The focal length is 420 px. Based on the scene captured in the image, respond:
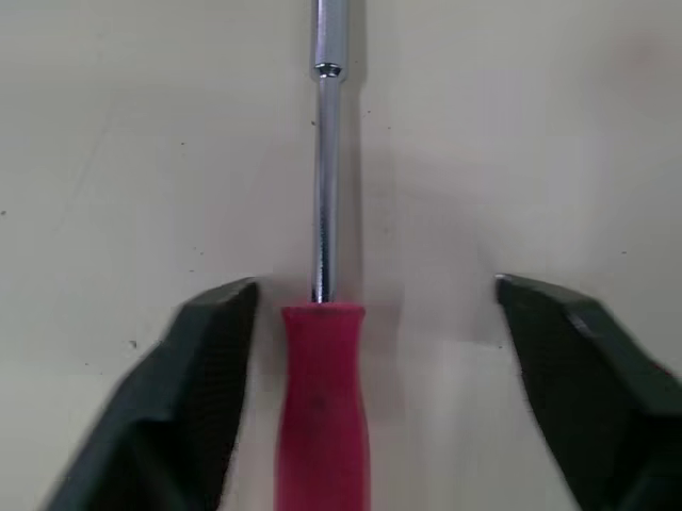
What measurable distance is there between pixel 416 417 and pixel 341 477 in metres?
0.024

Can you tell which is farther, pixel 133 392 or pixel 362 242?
pixel 362 242

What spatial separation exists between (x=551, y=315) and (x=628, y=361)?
1.6 centimetres

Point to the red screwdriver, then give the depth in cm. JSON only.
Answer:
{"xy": [321, 405], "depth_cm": 8.5}

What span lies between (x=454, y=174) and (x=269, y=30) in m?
0.060

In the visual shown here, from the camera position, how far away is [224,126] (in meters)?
0.104

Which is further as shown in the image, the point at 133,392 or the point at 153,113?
the point at 153,113

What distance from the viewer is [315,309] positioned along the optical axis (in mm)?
87

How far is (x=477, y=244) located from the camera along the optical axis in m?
0.102

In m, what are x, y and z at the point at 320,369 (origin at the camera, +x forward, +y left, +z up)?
(0.086, 0.004, -0.024)

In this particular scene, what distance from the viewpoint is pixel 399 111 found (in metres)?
0.105

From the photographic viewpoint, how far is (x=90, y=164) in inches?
4.13

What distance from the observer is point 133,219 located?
103 millimetres

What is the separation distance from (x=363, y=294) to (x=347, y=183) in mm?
27

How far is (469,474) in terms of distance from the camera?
0.095m

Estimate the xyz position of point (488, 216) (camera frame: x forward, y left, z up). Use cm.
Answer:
(10.3, -3.6, 1.0)

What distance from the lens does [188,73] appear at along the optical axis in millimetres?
106
